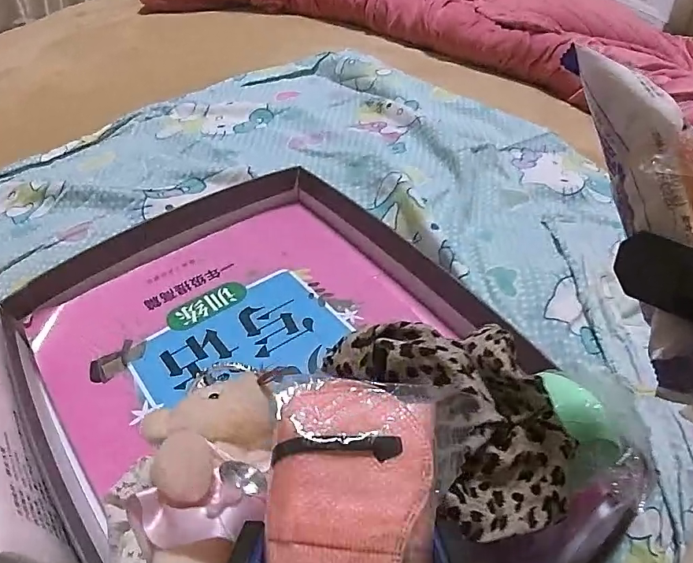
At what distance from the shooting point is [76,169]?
0.406 metres

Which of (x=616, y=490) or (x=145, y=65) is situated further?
(x=145, y=65)

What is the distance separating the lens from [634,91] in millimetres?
104

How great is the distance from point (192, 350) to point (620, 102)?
22.5 centimetres

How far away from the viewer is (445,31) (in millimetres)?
657

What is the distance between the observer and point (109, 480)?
0.630ft

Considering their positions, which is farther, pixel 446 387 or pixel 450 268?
pixel 450 268

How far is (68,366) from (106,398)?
0.116 feet

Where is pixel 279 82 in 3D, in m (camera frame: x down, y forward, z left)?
(-0.247, 0.553, 0.078)

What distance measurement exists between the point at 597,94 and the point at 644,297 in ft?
0.182

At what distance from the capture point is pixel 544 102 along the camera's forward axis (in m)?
0.587

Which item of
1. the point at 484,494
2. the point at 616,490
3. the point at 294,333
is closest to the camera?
the point at 484,494

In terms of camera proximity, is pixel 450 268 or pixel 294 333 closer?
pixel 294 333

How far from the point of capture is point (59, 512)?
15.6 cm

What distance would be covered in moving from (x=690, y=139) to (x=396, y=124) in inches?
15.28

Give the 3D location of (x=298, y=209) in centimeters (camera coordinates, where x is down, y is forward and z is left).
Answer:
(-5.3, 34.6, 3.4)

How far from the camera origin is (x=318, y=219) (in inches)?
13.33

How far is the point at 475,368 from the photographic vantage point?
153 mm

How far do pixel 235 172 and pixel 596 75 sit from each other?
0.326 metres

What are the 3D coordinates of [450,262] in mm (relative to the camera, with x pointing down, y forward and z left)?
(-13, 291, -63)

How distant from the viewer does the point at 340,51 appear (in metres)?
0.591

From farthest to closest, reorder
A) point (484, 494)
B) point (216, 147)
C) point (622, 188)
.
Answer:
point (216, 147) > point (484, 494) > point (622, 188)

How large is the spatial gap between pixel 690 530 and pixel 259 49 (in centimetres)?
74.5
